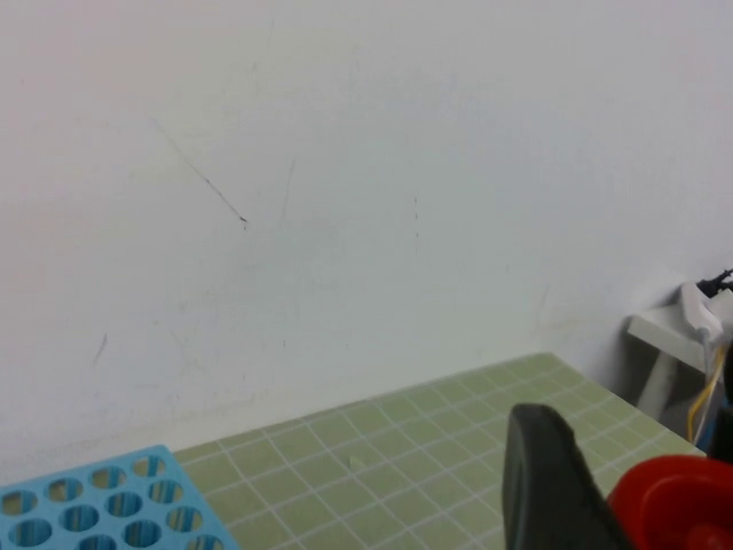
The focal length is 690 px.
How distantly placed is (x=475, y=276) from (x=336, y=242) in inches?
8.39

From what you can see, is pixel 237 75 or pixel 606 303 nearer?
pixel 237 75

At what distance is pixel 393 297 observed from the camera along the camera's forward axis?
72.3cm

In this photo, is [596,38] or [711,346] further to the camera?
[711,346]

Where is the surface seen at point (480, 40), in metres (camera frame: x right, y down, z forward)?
(0.099, -0.215, 0.622)

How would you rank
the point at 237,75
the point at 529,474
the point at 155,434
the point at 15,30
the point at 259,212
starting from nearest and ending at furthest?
1. the point at 529,474
2. the point at 15,30
3. the point at 237,75
4. the point at 259,212
5. the point at 155,434

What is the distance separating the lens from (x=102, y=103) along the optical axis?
46.0 cm

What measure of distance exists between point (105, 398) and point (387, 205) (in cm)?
29.9

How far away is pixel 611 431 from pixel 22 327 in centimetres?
64.3

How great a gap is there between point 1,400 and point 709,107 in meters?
0.860

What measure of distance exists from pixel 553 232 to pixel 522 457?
30.26 inches

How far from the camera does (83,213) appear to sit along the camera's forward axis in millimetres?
490

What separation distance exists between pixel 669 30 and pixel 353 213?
0.433m

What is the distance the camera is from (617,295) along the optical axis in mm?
994

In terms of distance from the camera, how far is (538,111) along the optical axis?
2.347ft

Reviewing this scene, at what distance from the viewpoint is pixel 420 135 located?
2.090 ft

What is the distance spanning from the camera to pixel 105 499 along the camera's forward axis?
0.535m

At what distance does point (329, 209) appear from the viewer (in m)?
0.617

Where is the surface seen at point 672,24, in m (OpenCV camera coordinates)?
(0.336, -0.286, 0.776)

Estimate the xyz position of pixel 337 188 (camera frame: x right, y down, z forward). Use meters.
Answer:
(-0.028, -0.083, 0.610)

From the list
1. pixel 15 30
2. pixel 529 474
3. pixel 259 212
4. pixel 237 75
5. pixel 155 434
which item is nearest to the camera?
pixel 529 474

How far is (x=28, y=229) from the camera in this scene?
0.474 m
